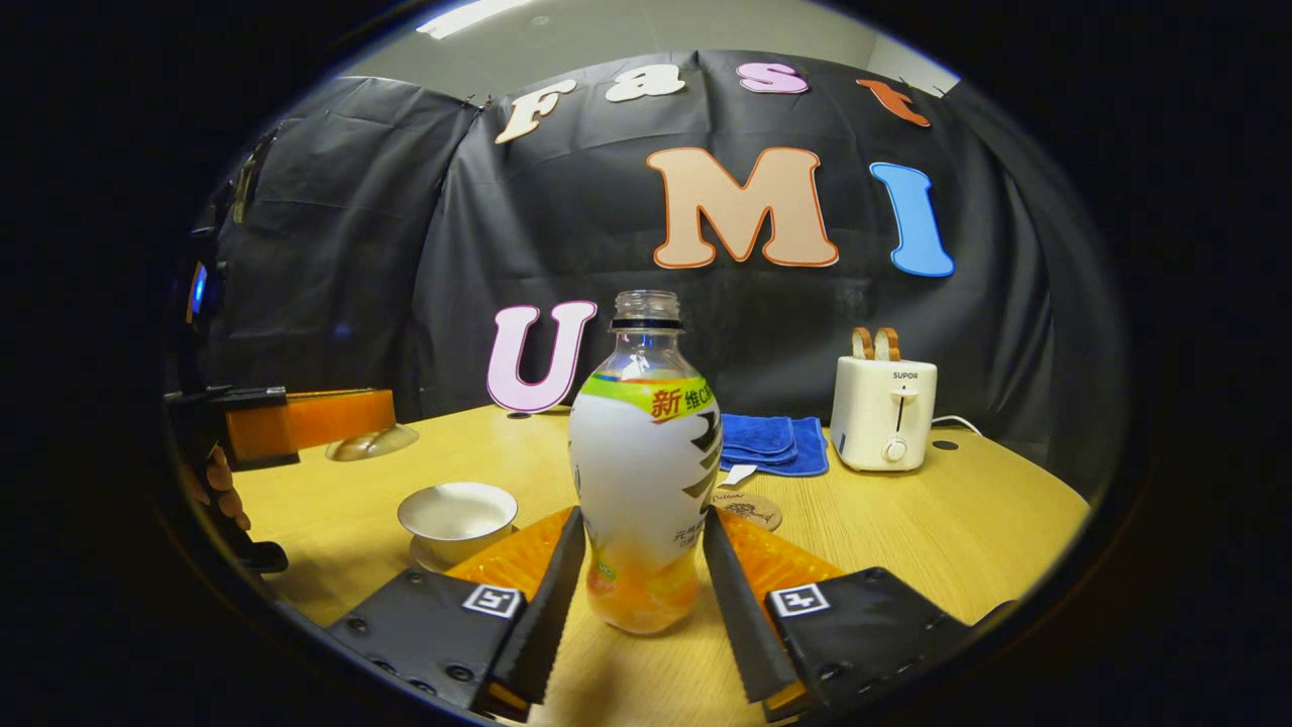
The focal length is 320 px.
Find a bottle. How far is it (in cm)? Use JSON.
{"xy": [643, 412], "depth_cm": 10.9}
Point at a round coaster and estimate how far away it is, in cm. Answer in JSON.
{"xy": [751, 506], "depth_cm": 32.1}
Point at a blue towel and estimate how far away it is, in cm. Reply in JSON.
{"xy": [810, 465], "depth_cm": 41.4}
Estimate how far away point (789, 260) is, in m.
0.59
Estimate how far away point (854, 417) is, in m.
0.41
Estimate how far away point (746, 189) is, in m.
0.56
